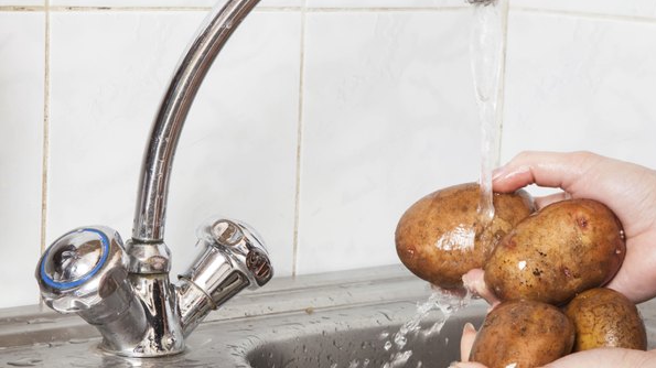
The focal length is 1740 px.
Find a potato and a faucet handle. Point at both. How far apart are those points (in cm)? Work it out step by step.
Potato: at (557, 253), depth: about 103.0 cm
Faucet handle: at (222, 269), depth: about 108.4 cm
Difference in the image plane: about 20.4 cm
Depth difference = 108.4 - 103.0 = 5.4 cm
Straight-line distance = sqrt(difference in the image plane^2 + depth difference^2) = sqrt(20.4^2 + 5.4^2) = 21.1 cm
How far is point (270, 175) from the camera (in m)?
1.24
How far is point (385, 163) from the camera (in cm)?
130.4
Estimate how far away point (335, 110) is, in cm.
126.3
